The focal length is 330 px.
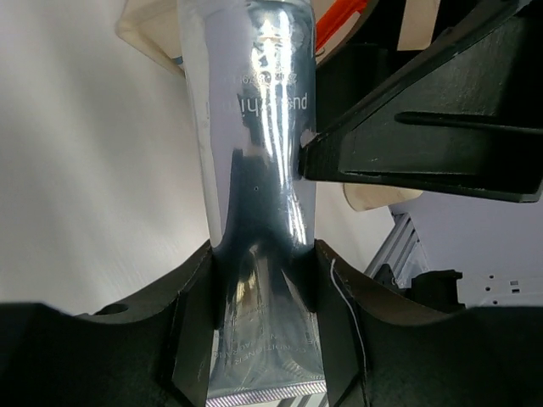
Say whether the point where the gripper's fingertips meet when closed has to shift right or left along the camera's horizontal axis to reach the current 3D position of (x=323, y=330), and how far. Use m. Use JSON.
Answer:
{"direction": "right", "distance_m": 0.020}

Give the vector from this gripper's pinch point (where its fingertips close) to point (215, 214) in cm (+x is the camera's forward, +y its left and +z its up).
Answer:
(-3.0, 1.9, 1.6)

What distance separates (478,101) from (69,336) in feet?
0.411

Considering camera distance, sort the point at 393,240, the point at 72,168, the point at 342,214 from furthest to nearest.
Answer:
the point at 393,240 > the point at 342,214 > the point at 72,168

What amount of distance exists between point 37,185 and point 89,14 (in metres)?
0.178

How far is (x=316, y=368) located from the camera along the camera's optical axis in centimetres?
12.2

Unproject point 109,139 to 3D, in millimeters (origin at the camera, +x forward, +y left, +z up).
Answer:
(294, 147, 60)

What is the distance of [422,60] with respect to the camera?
105mm

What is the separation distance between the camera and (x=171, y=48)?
1.131 feet

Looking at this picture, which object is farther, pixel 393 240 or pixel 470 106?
pixel 393 240

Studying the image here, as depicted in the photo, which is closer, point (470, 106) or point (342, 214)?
point (470, 106)

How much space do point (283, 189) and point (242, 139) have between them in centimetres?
2.2

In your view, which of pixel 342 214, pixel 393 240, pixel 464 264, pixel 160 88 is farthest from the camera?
pixel 464 264

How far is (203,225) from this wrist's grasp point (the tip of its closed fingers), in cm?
21.0

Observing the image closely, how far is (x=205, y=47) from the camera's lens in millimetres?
104

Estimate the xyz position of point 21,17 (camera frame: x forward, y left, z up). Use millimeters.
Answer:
(265, 203, 153)

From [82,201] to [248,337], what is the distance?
8.37 inches

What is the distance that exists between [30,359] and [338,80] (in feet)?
0.637

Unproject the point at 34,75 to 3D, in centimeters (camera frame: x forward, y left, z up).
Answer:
(26.2, 19.1, 10.5)

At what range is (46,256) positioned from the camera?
238mm

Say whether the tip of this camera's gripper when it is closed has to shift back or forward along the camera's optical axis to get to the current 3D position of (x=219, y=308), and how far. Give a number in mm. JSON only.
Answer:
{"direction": "back", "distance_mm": 26}

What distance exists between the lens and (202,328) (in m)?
0.105

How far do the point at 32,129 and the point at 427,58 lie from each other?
0.909 ft

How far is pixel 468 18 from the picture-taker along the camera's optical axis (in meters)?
0.104

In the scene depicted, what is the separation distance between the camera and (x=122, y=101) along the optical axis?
0.313m

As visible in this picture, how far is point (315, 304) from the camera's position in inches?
5.04

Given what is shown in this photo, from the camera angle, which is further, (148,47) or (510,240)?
(510,240)
